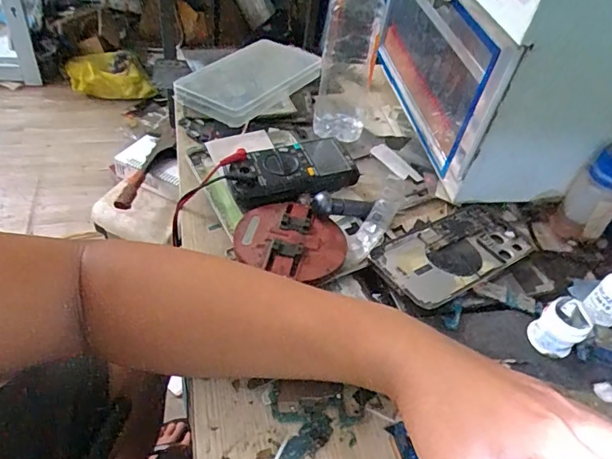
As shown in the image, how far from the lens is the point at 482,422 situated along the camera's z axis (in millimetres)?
275

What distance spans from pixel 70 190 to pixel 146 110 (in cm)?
43.3

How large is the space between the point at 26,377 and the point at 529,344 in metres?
0.487

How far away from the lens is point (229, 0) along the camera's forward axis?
1.853 metres

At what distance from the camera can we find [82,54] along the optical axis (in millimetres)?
1795

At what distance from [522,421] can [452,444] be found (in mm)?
44

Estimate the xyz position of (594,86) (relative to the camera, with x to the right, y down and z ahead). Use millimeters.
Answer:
(250, -124, 416)

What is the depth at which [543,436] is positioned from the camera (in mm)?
270

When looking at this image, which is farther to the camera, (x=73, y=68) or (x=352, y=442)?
(x=73, y=68)

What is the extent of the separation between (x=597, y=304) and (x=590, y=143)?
0.535 feet

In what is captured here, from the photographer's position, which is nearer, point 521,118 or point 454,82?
point 521,118

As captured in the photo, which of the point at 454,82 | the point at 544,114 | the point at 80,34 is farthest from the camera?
the point at 80,34

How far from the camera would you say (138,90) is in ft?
5.560

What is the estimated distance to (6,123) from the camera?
1.651m

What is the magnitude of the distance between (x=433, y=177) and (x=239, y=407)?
1.033ft

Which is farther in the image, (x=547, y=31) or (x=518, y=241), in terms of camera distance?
(x=518, y=241)

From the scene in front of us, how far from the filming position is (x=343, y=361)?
0.313 meters

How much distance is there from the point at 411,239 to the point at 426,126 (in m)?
0.138

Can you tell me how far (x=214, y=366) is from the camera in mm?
329

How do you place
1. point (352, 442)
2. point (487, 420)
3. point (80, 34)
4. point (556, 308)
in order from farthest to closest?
point (80, 34)
point (556, 308)
point (352, 442)
point (487, 420)

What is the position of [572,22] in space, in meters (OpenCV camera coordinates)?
(0.203, -0.158, 0.367)

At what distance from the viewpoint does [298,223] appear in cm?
42.6

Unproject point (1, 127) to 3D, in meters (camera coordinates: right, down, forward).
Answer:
(-1.036, -0.345, 1.646)
